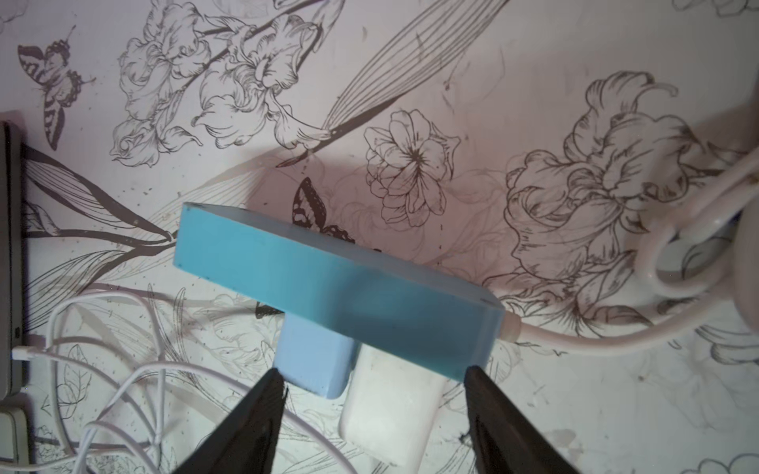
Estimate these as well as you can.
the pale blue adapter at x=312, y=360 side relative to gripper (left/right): left
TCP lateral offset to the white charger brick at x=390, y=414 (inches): right by 0.3
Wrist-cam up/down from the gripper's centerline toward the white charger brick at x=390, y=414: down
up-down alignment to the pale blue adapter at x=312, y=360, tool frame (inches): down by 1.3
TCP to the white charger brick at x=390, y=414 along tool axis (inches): 0.8
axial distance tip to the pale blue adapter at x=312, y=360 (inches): 1.4
